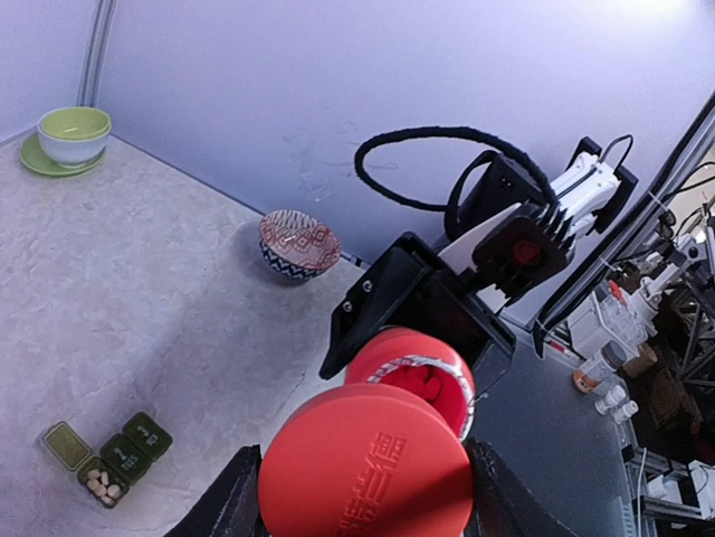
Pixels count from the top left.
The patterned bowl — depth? Depth: 56.2 centimetres.
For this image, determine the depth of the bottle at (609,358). Roughly 60.5 centimetres from the viewpoint.
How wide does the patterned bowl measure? Somewhere near 11.3 centimetres.
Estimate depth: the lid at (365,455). Somewhere near 8.1 centimetres.
